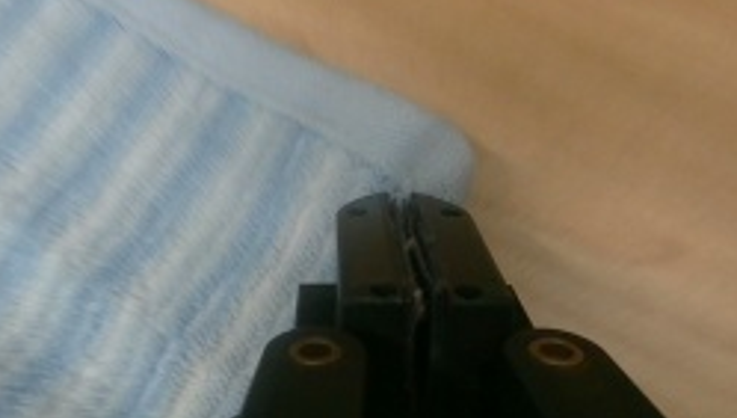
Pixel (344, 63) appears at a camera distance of 15 centimetres.
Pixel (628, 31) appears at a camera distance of 15 centimetres.
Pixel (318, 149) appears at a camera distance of 14 centimetres.
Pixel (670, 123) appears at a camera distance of 15 centimetres.
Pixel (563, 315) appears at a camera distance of 14 centimetres.
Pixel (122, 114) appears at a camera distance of 15 centimetres.
